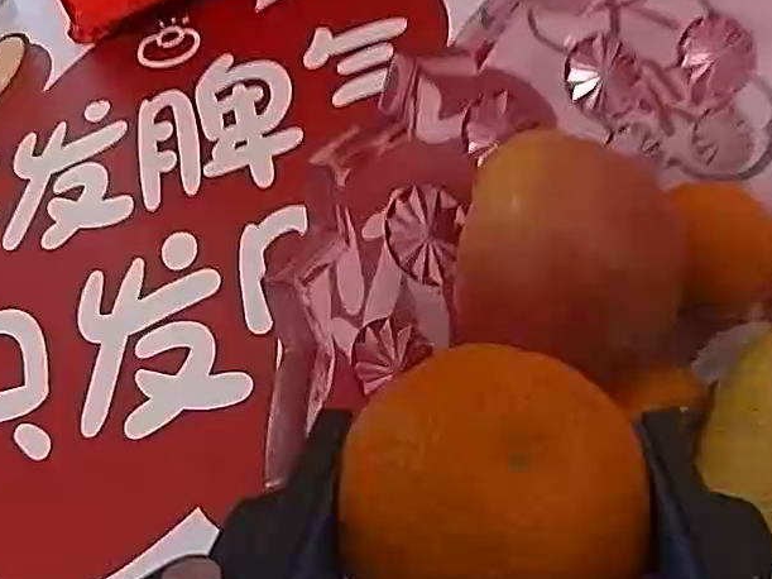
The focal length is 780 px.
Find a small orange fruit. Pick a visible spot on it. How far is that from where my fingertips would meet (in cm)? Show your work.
Where the fingertips would meet: at (481, 440), depth ~ 13.1 cm
Small orange fruit: at (490, 507), depth ~ 9.0 cm
Ahead = object depth - fingertip depth = 9.0 - 13.1 = -4.1 cm
Right of the fingertips ~ 0.1 cm
Down from the fingertips ~ -0.2 cm
Total distance = sqrt(ahead**2 + right**2 + down**2) = sqrt((-4.1)**2 + 0.1**2 + (-0.2)**2) = 4.1 cm
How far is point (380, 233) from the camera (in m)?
0.211
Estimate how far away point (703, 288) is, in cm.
21.9
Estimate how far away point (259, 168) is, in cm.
30.0
